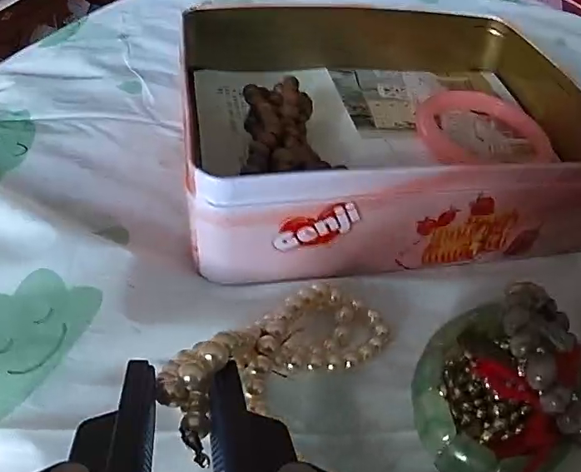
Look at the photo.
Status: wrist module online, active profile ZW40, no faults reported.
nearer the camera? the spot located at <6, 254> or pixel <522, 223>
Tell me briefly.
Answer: Should be the spot located at <6, 254>.
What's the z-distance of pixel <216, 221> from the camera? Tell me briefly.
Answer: I'd estimate 0.163 metres.
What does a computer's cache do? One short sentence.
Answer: A cache keeps often-used data close at hand so it can be reached faster.
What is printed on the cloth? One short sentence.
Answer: The white cloth has green shapes on it, one with a smiling face.
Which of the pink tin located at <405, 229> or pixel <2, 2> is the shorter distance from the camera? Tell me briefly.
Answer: The pink tin located at <405, 229>, I think.
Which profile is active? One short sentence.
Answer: The active profile is ZW40.
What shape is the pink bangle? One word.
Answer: Round
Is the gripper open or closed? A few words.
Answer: Partly closed, around some beads
